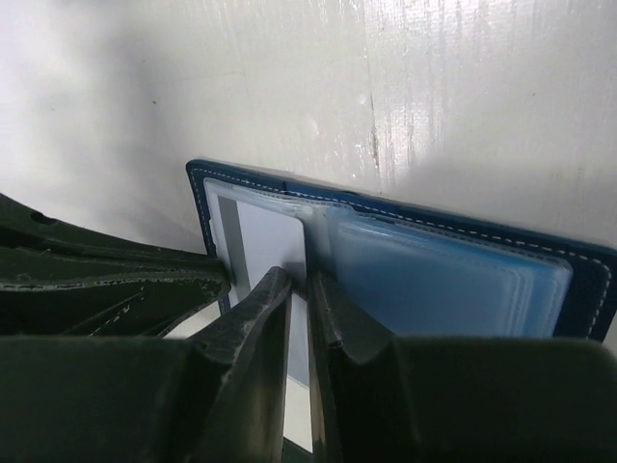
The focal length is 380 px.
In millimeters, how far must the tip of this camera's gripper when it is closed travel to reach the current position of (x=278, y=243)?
17

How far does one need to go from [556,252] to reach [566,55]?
0.156 feet

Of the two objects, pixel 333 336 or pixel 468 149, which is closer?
pixel 333 336

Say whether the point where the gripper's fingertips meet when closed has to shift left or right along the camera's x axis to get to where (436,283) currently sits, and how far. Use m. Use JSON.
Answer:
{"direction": "right", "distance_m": 0.044}

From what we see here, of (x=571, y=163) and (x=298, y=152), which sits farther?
(x=298, y=152)

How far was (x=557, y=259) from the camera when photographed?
98 millimetres

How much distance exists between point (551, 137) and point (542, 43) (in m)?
0.021

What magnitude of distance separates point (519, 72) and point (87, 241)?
0.536ft

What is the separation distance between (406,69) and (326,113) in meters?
0.029

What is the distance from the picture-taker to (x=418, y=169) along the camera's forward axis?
0.111 m

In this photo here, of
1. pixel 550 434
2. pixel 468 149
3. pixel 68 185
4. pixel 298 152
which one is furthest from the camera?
pixel 68 185

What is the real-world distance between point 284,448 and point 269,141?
0.674 feet

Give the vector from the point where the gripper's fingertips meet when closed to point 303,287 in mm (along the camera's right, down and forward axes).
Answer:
(1, 6, 9)

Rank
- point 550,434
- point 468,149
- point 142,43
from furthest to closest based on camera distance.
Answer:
point 142,43 > point 468,149 > point 550,434

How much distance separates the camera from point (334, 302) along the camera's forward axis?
0.103 m

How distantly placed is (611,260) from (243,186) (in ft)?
0.398

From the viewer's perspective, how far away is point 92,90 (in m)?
0.192

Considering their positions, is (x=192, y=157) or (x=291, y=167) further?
(x=192, y=157)

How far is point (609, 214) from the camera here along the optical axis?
0.289 feet

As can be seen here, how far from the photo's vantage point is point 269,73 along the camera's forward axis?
126 millimetres

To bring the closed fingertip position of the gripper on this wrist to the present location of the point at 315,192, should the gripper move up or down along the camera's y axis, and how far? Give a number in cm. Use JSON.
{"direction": "up", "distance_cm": 3.1}

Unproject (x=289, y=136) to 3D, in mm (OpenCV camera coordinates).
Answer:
(-6, -32, 132)

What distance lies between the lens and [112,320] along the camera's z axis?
0.161 m

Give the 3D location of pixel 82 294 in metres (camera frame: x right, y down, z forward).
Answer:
(-0.089, 0.026, 0.150)

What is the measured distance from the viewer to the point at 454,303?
0.119 m

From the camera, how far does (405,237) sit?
0.392 feet

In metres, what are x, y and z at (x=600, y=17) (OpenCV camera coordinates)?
(0.059, -0.042, 0.075)
